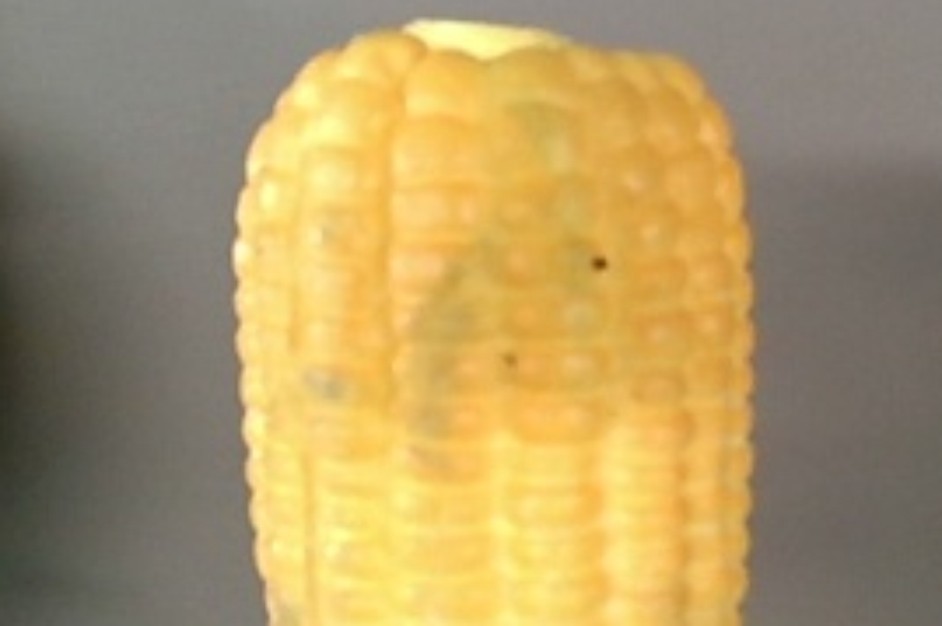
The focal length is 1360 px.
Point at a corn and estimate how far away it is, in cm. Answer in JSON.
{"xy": [488, 218], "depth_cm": 10.9}
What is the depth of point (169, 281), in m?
0.39
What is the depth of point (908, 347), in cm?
38.2
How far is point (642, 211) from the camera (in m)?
0.11
